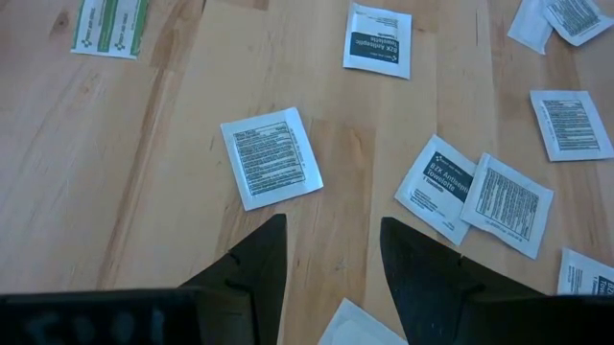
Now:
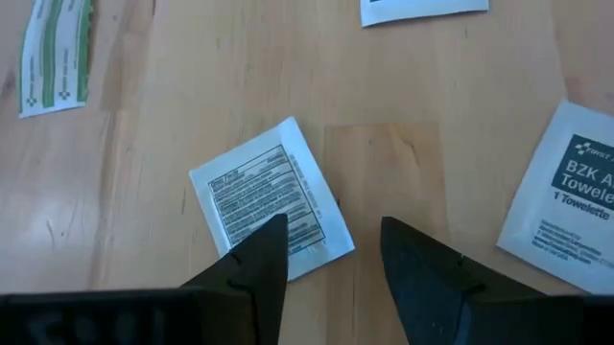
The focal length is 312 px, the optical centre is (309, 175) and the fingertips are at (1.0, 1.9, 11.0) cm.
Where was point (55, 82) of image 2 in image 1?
[112, 35]
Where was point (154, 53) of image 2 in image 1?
[200, 39]
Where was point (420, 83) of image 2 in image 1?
[369, 107]
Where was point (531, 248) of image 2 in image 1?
[409, 201]
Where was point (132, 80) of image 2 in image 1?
[180, 52]
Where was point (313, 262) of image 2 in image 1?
[296, 192]
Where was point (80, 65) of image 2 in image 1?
[136, 28]
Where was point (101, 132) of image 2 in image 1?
[148, 82]
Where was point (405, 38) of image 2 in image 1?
[365, 80]
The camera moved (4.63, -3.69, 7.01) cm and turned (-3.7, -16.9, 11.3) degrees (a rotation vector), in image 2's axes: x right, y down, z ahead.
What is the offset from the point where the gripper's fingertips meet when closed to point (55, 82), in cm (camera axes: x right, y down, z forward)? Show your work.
In image 1: (112, 35)
Lens distortion: small
With the camera's turn undone = (112, 35) rotated by (3.7, 16.9, -11.3) degrees = (198, 60)
Parallax in x = 198 - 55 = 143 px
Pixels from centre = 198 - 309 = -111 px
Depth = (focal length × move right - pixels from centre × move ahead) / parallax = (312 × 4.63 - (-111) × 7.01) / 143 = (1444.56 - (-778.11)) / 143 = 2222.67 / 143 = 15.5 cm
Right of the camera ≈ -12.8 cm
Down from the camera ≈ -4.7 cm
From the fingertips = (right, down, depth) - fingertips = (-12.8, -4.7, 15.5) - (1.0, 1.9, 11.0) = (-13.8, -6.6, 4.5) cm
Between the fingers? no
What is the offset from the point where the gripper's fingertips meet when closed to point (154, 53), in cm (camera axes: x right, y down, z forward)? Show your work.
In image 1: (200, 39)
Lens distortion: small
With the camera's turn undone = (200, 39) rotated by (3.7, 16.9, -11.3) degrees = (269, 39)
Parallax in x = 269 - 154 = 115 px
Pixels from centre = 269 - 309 = -40 px
Depth = (focal length × move right - pixels from centre × move ahead) / parallax = (312 × 4.63 - (-40) × 7.01) / 115 = (1444.56 - (-280.4)) / 115 = 1724.96 / 115 = 15.0 cm
Right of the camera = (x - centre x) × depth / focal length = (154 - 309) × 15.0 / 312 = -7.5 cm
Down from the camera = (y - centre y) × depth / focal length = (53 - 175) × 15.0 / 312 = -5.9 cm
From the fingertips = (right, down, depth) - fingertips = (-7.5, -5.9, 15.0) - (1.0, 1.9, 11.0) = (-8.5, -7.8, 4.0) cm
Between the fingers? no
